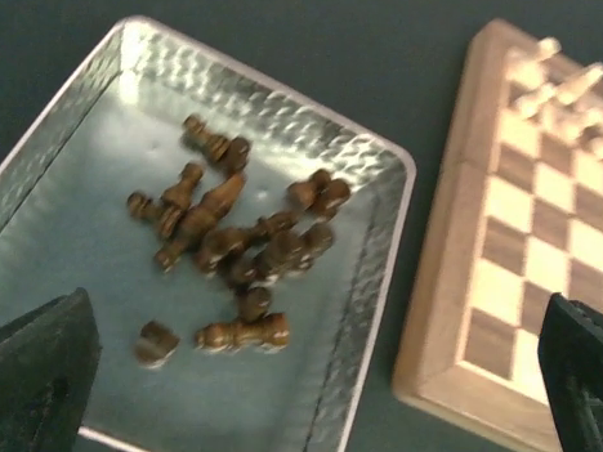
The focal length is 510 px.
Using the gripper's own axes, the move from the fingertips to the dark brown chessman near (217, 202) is 54 millimeters to the left, 63 millimeters down and 147 millimeters forward.
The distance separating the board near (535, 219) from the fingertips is 261 millimeters.
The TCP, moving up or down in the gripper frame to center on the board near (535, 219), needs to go 105 millimeters down.
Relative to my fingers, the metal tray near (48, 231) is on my left.
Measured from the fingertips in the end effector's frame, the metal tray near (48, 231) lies 130 millimeters to the left, 65 millimeters down and 124 millimeters forward.
